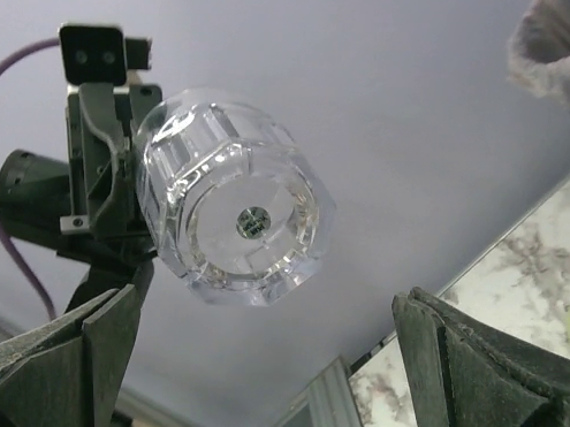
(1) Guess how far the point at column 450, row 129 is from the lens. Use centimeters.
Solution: approximately 69 cm
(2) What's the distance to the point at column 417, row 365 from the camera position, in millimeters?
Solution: approximately 125 mm
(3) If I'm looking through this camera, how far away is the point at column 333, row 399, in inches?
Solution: approximately 30 in
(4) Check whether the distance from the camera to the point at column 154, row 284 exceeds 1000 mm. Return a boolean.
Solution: false
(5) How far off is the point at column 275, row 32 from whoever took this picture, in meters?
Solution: approximately 0.62 m
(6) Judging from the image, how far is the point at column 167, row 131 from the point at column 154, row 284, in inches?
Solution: approximately 24 in
